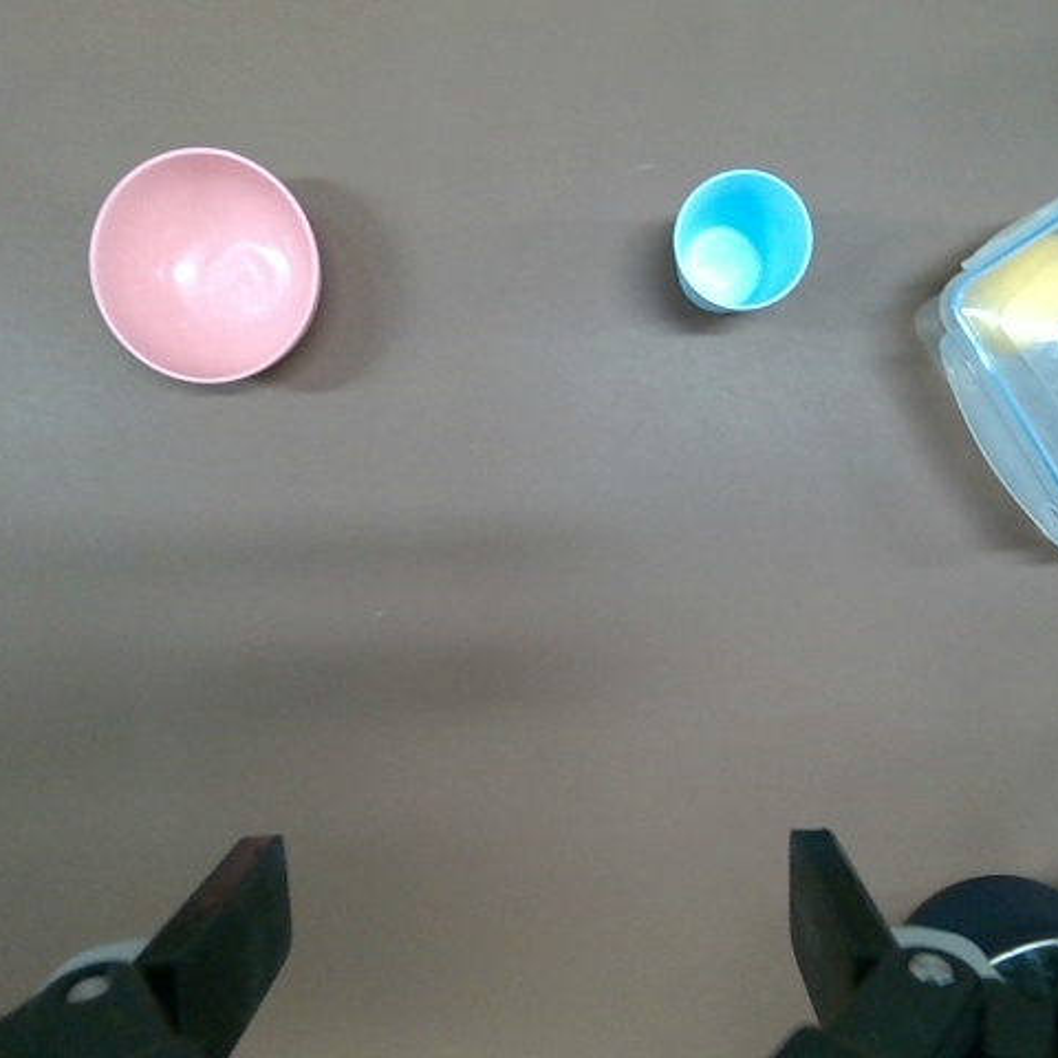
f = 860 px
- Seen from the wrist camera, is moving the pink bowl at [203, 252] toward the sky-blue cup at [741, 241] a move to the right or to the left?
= right
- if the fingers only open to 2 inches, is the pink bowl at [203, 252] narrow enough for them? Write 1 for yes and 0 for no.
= 0
